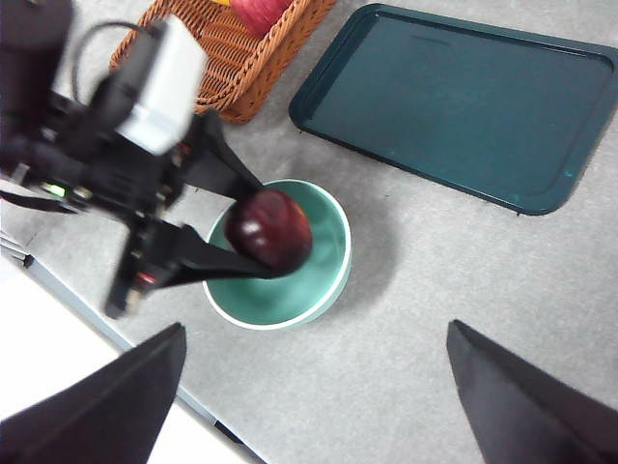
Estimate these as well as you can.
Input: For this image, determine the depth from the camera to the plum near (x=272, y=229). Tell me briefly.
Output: The plum near (x=272, y=229) sits 28.7 cm from the camera.
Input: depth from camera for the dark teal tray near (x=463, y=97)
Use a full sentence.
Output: From the viewpoint of this photo, the dark teal tray near (x=463, y=97) is 38.6 cm away.
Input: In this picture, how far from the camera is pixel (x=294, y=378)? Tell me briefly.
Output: Measured from the camera, pixel (x=294, y=378) is 33.5 cm away.
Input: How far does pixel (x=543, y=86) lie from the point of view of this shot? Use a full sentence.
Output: From where the picture was taken, pixel (x=543, y=86) is about 36.6 cm away.
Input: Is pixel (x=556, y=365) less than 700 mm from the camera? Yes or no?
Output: Yes.
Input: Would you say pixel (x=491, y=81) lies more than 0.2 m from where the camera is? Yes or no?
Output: Yes.
